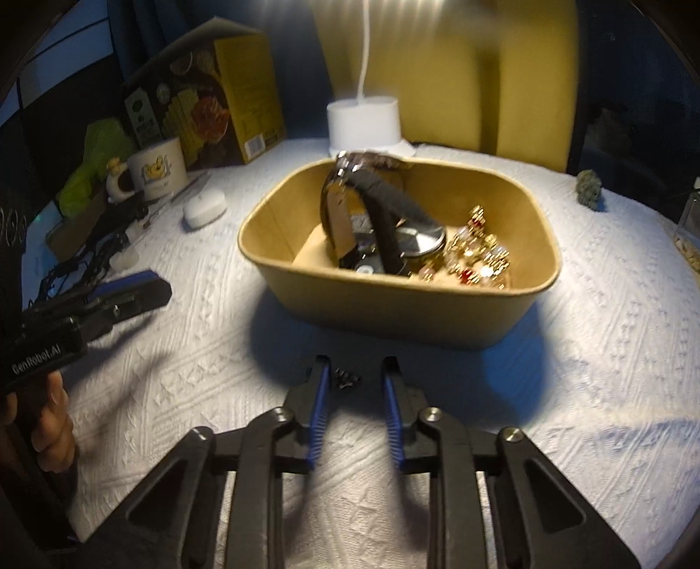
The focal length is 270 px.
Q1. The tan paper bowl seen at (393, 301) — depth?
A1. 10.7 centimeters.

Q2. The point at (303, 279) — depth?
A2. 11.2 centimeters.

Q3. The point at (488, 394) — depth?
A3. 11.5 centimeters.

